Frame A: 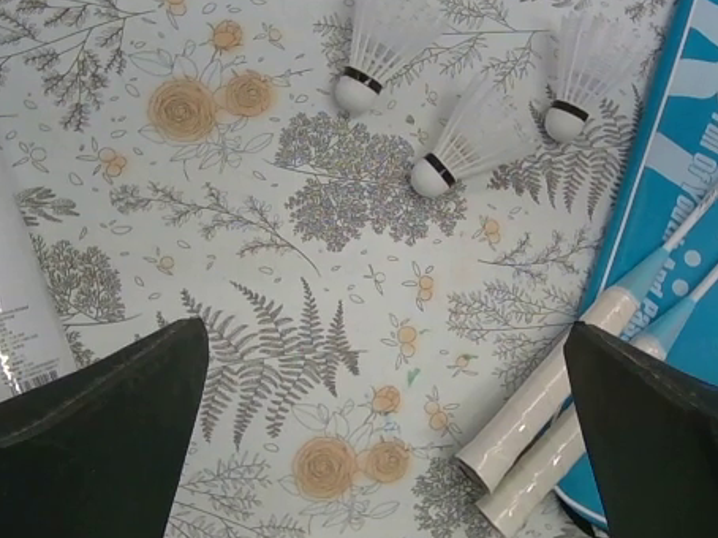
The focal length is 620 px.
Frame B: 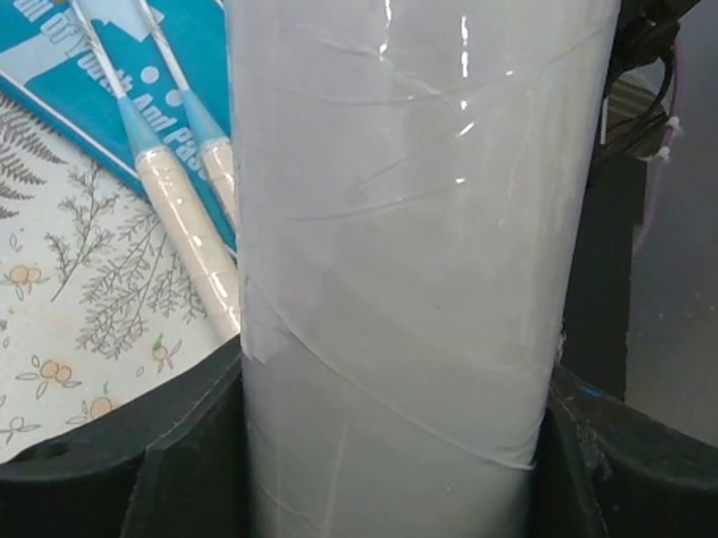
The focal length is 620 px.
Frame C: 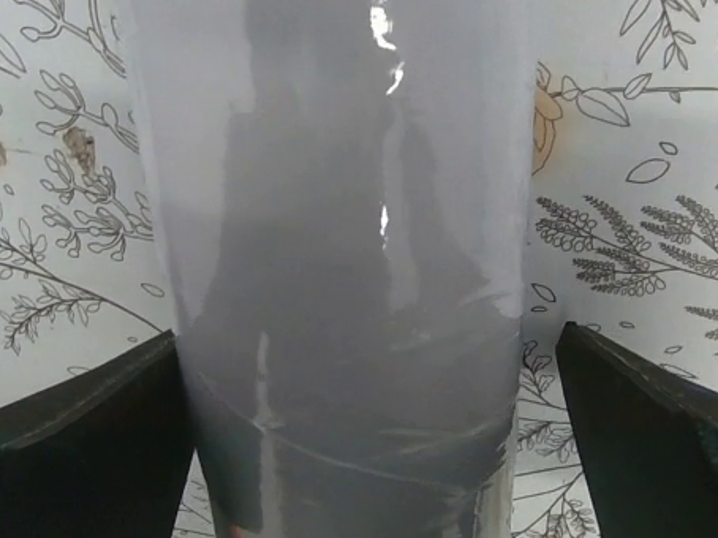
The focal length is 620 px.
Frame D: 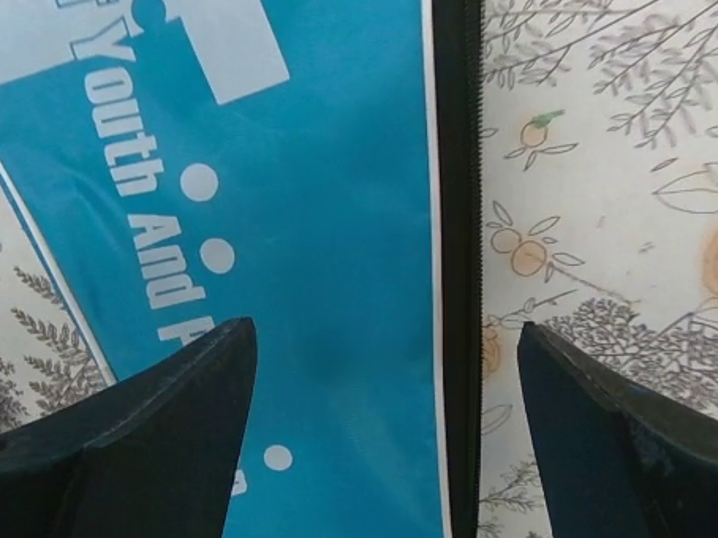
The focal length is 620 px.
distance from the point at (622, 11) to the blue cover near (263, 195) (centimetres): 12
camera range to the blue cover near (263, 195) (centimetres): 20
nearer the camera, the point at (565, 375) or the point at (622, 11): point at (565, 375)
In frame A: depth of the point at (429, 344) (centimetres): 41
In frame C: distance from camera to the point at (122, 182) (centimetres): 17
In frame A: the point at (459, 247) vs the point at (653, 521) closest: point at (653, 521)
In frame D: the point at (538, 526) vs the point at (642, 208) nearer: point at (642, 208)
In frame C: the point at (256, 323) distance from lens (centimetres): 12
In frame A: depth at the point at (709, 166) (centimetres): 45
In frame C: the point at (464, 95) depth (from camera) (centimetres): 11
